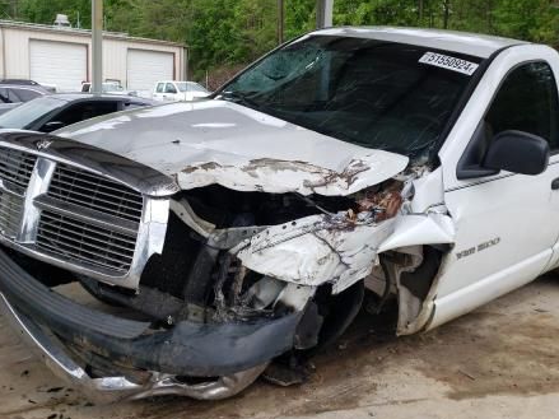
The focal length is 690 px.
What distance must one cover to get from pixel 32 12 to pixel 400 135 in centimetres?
7703

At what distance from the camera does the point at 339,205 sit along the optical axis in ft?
10.7

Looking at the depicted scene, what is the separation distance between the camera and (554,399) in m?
3.86

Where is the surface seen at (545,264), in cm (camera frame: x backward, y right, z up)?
(-468, 181, -37)

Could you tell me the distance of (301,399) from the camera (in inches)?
146

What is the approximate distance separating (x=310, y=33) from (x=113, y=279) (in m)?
2.95

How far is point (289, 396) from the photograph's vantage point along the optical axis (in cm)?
373

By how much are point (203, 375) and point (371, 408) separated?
3.84ft

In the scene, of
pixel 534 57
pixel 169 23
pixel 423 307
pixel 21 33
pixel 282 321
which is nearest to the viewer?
pixel 282 321

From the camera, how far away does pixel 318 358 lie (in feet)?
13.9

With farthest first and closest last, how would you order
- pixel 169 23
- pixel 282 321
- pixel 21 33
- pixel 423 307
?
pixel 169 23 > pixel 21 33 > pixel 423 307 > pixel 282 321

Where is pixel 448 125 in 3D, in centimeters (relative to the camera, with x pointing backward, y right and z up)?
(-382, 94, 46)

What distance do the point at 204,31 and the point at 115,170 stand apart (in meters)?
49.4

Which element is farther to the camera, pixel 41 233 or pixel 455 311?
pixel 455 311

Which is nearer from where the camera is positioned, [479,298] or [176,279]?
[176,279]

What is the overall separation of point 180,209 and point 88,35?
127 feet

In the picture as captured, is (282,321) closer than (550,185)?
Yes

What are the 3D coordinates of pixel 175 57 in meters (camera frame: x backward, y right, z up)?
(-42.26, -6.32, 9.17)

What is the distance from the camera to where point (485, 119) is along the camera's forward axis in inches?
159

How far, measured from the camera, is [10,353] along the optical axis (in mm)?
4190

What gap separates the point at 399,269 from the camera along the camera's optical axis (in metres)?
3.73

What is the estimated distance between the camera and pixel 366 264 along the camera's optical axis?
3.29 metres

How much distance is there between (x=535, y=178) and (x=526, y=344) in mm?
1174
